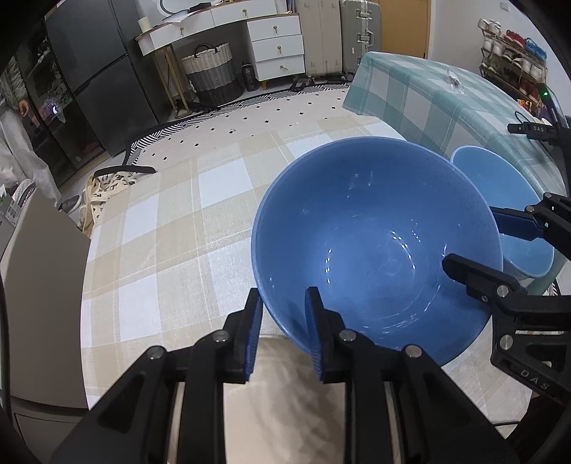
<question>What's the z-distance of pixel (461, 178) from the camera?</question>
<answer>0.125 meters</answer>
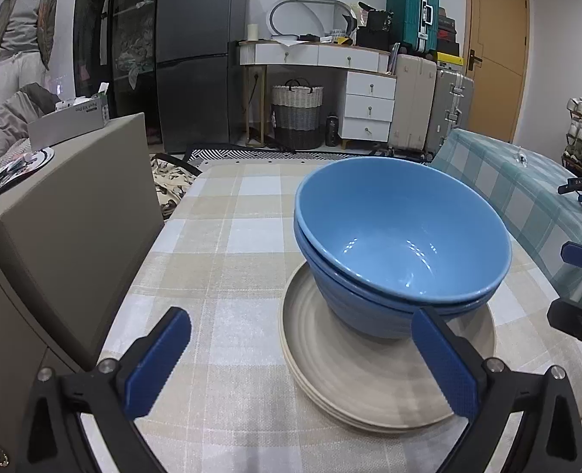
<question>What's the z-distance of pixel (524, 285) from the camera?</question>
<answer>0.264 meters</answer>
